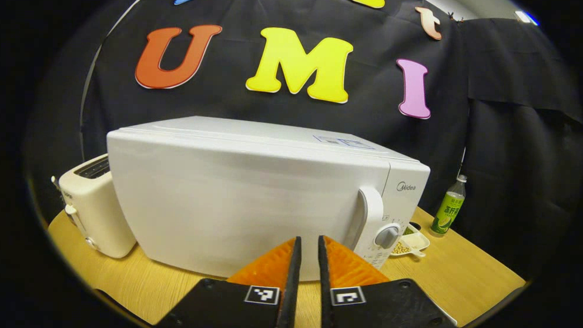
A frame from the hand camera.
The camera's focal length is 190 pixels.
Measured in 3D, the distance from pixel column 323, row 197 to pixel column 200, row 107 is 51.5 cm.
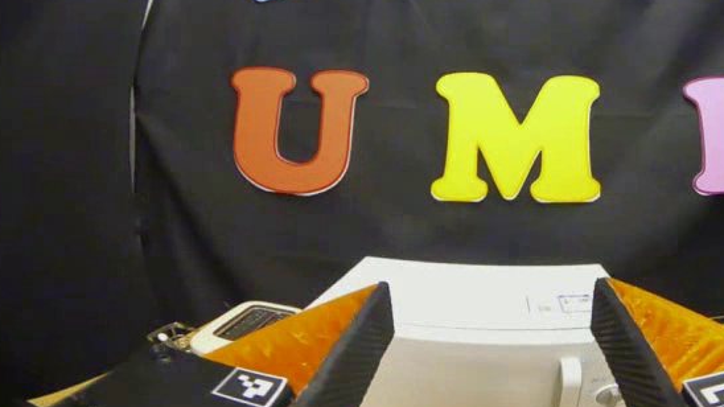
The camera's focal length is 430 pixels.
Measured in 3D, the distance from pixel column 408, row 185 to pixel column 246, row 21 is 54.5 cm.
